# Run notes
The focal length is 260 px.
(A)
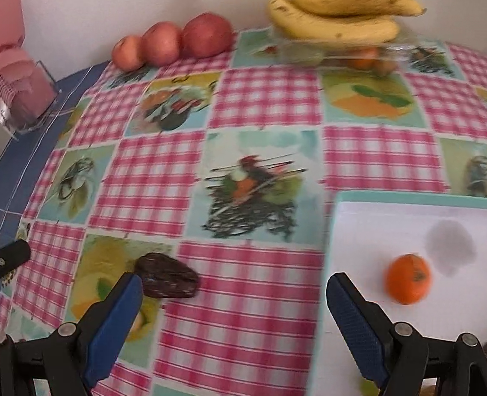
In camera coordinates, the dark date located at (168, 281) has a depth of 18.5cm.
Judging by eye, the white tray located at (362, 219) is 19.8cm from the camera.
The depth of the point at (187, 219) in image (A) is 23.6cm.
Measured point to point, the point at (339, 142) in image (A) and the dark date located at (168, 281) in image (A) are 19.6cm apart.
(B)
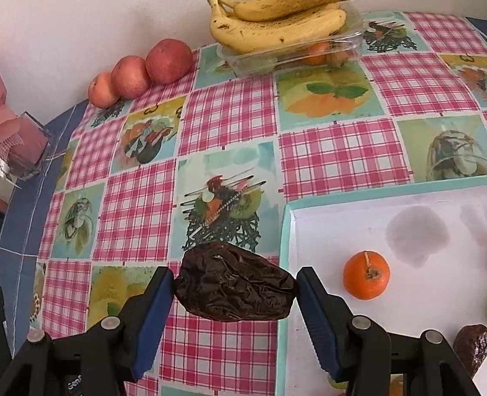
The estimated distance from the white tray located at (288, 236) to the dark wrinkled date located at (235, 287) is 10.9cm.
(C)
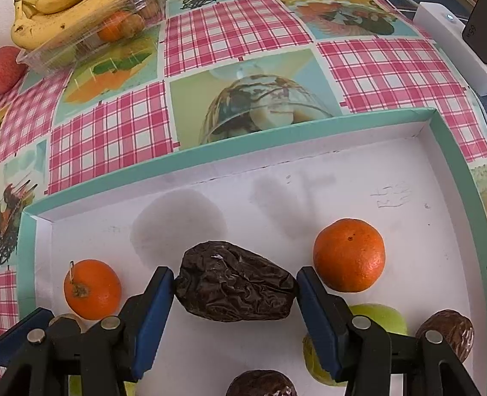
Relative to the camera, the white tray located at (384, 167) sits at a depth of 14.6cm.
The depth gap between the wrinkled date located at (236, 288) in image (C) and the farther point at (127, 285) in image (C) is 3.9cm.
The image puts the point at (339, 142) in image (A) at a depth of 23.7cm.
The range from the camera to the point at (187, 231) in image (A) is 23.0cm.
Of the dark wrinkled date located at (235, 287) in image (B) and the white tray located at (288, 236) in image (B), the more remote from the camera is the white tray.
